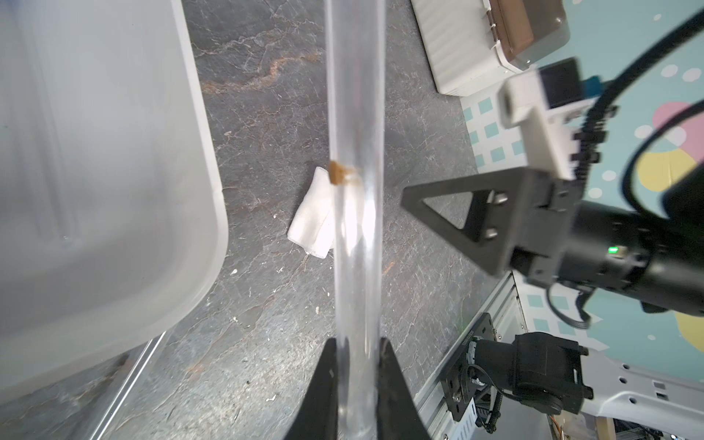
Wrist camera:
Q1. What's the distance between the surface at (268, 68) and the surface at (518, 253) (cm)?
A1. Approximately 28cm

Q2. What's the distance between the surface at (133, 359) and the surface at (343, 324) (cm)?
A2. Approximately 17cm

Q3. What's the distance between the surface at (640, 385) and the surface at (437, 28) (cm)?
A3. Approximately 59cm

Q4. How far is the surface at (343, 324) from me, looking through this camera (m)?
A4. Approximately 0.07m

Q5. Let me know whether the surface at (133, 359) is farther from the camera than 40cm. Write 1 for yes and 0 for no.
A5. 0

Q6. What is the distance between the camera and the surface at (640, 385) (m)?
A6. Approximately 0.28m

